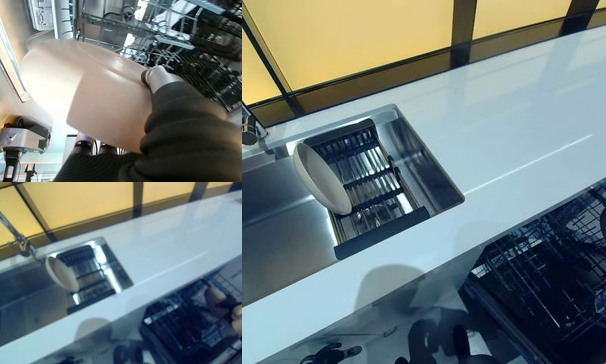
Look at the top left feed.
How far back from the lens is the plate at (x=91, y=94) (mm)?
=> 83 millimeters
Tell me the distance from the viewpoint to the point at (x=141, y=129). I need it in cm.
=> 8.1 centimeters
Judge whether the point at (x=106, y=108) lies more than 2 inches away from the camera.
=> yes
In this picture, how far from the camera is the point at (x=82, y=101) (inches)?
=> 3.3 inches
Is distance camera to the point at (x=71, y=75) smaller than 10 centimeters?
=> yes
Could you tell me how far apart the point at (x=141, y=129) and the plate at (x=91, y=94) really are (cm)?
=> 4.4 centimeters
